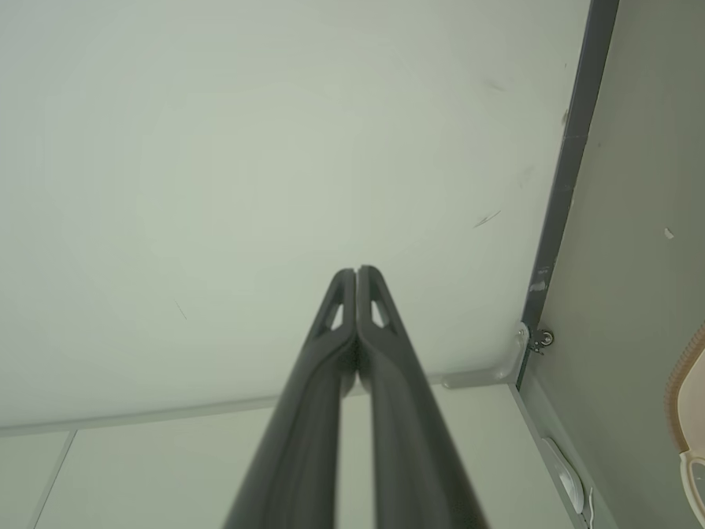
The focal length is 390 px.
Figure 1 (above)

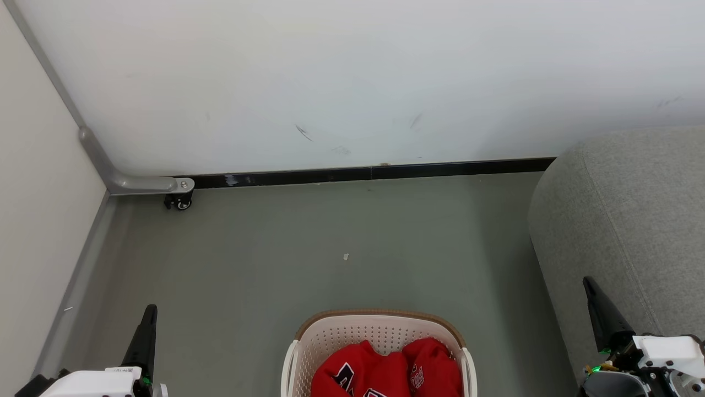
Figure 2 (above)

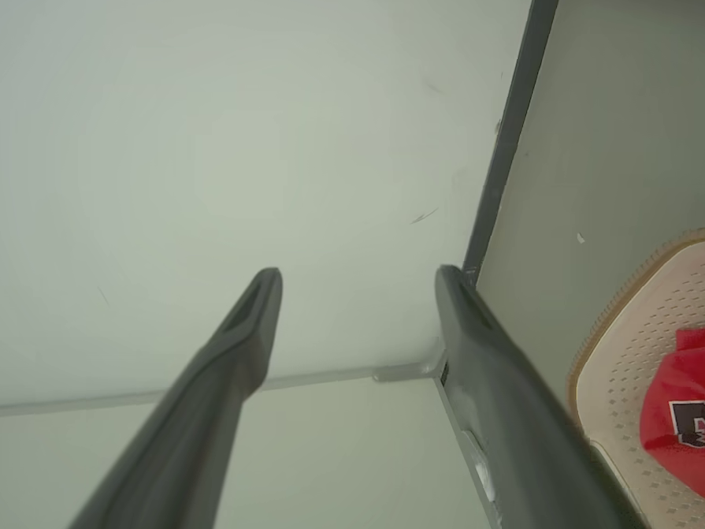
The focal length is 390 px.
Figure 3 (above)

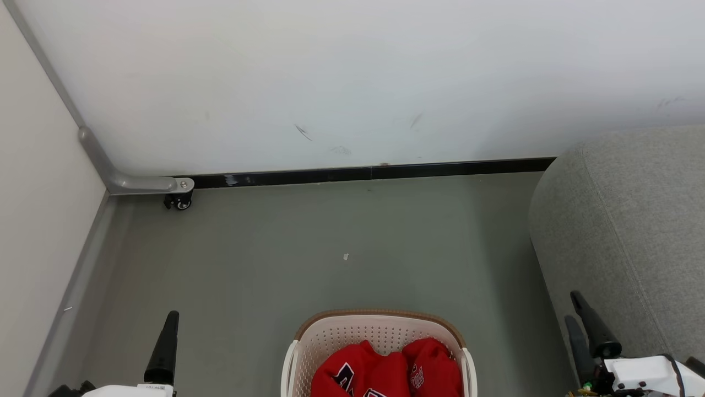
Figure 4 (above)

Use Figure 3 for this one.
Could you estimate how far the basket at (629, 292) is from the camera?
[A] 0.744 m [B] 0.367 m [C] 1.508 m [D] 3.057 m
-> B
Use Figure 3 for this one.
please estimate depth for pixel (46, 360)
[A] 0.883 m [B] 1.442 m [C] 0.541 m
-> A
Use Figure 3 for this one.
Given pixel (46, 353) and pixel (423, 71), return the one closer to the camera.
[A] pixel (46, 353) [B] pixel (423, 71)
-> B
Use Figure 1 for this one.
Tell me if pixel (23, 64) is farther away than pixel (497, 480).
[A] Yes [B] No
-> B
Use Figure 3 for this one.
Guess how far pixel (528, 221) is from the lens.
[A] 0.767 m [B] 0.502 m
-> A
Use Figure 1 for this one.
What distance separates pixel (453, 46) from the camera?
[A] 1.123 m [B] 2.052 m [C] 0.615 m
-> C
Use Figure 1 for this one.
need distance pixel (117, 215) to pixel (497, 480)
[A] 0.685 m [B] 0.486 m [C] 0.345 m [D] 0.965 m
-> D
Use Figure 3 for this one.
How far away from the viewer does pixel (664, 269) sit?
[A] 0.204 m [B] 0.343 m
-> B
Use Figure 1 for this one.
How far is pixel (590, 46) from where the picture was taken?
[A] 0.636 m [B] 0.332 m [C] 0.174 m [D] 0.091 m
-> A
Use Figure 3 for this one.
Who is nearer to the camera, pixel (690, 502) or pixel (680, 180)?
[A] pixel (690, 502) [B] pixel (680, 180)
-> A
